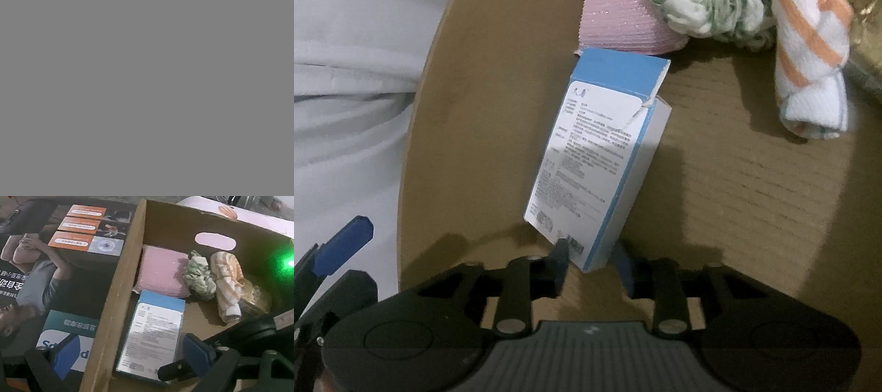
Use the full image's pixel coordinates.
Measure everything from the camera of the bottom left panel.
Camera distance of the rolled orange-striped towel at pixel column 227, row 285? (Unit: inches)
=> 12.8 inches
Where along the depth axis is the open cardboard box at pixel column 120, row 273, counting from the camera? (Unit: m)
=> 0.234 metres
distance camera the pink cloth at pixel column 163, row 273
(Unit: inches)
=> 13.8 inches
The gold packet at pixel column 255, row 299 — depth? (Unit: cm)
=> 33.5 centimetres
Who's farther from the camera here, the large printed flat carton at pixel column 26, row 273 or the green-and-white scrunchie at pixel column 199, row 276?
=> The large printed flat carton
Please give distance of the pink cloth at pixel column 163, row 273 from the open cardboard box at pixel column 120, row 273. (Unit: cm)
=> 13.2 centimetres
